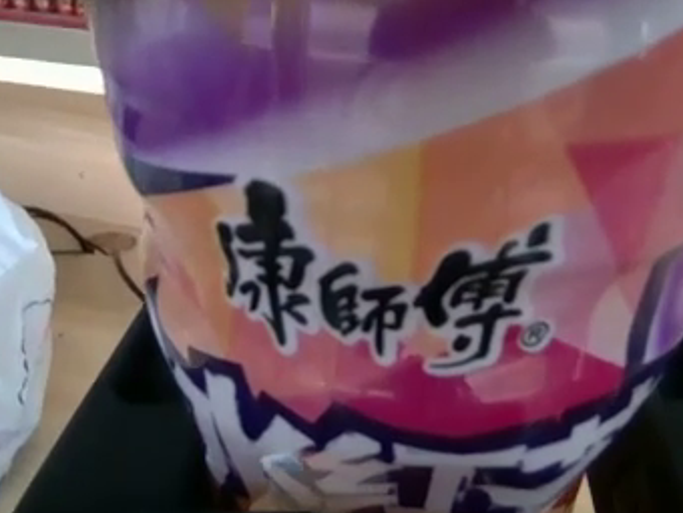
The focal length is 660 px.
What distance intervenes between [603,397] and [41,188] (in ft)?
2.006

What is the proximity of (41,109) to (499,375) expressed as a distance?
572 millimetres

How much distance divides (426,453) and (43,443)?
1.138 ft

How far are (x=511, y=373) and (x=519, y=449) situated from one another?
0.036ft

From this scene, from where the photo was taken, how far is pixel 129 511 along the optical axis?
0.228ft

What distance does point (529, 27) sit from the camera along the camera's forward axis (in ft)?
0.153

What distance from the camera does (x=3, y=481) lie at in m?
0.324

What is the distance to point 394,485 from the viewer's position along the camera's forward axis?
7.0 centimetres

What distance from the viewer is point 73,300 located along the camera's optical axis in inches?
18.82

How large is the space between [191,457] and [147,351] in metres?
0.020

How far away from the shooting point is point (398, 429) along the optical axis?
65 mm

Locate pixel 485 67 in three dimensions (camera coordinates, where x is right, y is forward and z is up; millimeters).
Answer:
(11, 48, 14)

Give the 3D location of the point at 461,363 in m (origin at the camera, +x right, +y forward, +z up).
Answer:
(0.011, 0.061, -0.010)

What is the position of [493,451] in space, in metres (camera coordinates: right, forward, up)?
(0.015, 0.067, -0.020)

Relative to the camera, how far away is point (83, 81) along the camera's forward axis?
1.562 ft

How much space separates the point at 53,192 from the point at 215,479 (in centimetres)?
57.6

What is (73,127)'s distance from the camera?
548 millimetres

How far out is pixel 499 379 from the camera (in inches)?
2.45
